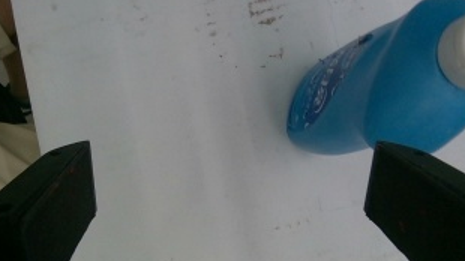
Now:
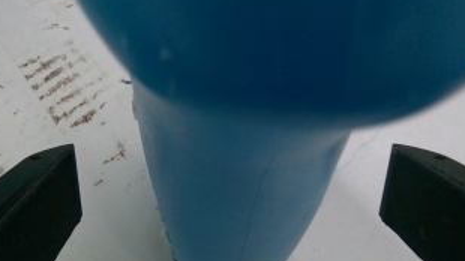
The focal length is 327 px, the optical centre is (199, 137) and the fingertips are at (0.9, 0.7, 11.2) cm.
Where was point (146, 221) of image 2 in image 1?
[279, 98]
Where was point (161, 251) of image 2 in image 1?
[280, 117]
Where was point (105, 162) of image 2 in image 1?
[270, 56]
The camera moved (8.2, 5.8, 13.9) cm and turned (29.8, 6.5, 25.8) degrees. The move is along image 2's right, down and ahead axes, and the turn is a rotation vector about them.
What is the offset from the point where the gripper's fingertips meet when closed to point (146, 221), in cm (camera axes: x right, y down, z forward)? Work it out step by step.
Same point in image 1: (279, 98)
Lens distortion: small
With the camera's turn undone = (279, 98) rotated by (-29.8, -6.5, -25.8) degrees = (258, 244)
Shift in x = 258 − 146 = 112 px
Pixels from centre = 258 − 199 = 59 px
Depth = (focal length × move right − pixels from centre × move ahead) / shift = (327 × 8.2 − 59 × 13.9) / 112 = (2681.4 − 820.1) / 112 = 1861.3 / 112 = 16.6 cm
Right of the camera = (x − centre x) × depth / focal length = (146 − 199) × 16.6 / 327 = -2.7 cm
Down from the camera = (y − centre y) × depth / focal length = (221 − 137) × 16.6 / 327 = 4.3 cm
From the fingertips = (right, down, depth) − fingertips = (-2.7, 4.3, 16.6) − (0.9, 0.7, 11.2) = (-3.6, 3.6, 5.4) cm
Would closing now pinch that exact spot? no
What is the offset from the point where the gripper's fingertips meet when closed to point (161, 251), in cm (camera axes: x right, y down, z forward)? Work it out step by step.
Same point in image 1: (280, 117)
Lens distortion: small
With the camera's turn undone = (280, 117) rotated by (-29.8, -6.5, -25.8) degrees = (269, 262)
Shift in x = 269 − 161 = 108 px
Pixels from centre = 269 − 199 = 70 px
Depth = (focal length × move right − pixels from centre × move ahead) / shift = (327 × 8.2 − 70 × 13.9) / 108 = (2681.4 − 973) / 108 = 1708.4 / 108 = 15.8 cm
Right of the camera = (x − centre x) × depth / focal length = (161 − 199) × 15.8 / 327 = -1.8 cm
Down from the camera = (y − centre y) × depth / focal length = (251 − 137) × 15.8 / 327 = 5.5 cm
From the fingertips = (right, down, depth) − fingertips = (-1.8, 5.5, 15.8) − (0.9, 0.7, 11.2) = (-2.7, 4.8, 4.6) cm
Would closing now pinch that exact spot? no
